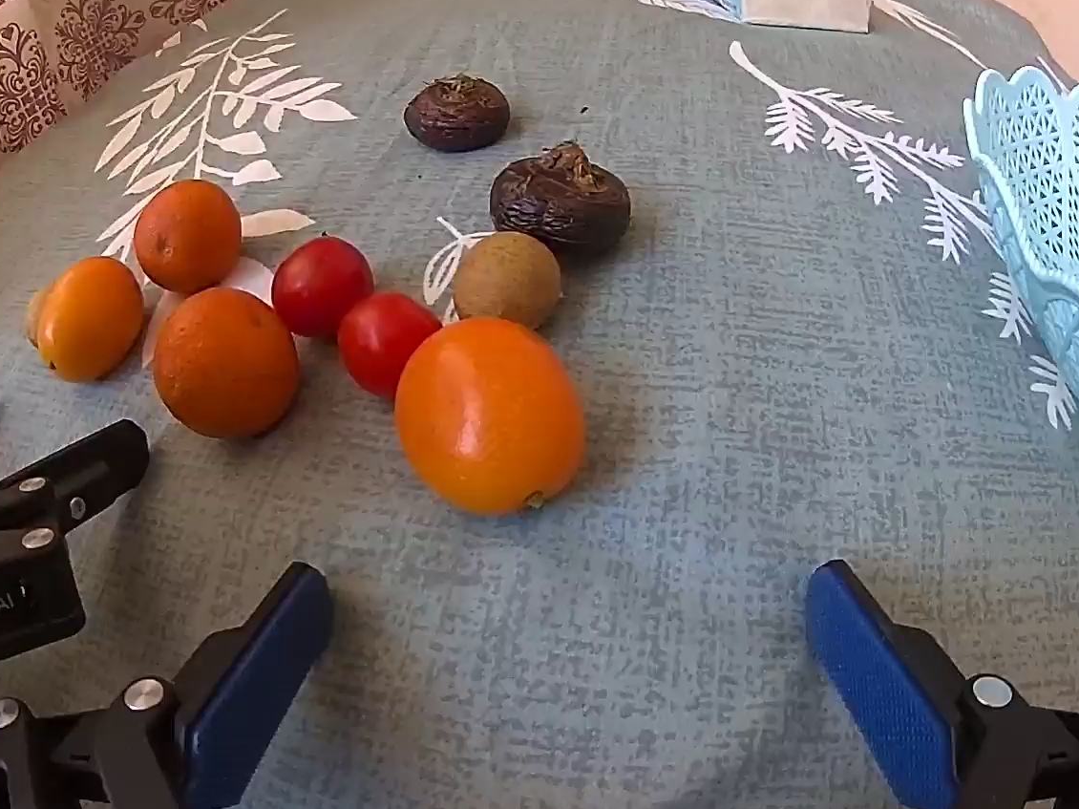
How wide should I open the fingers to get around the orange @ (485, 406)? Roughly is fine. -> 3 centimetres
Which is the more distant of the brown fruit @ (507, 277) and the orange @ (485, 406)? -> The brown fruit
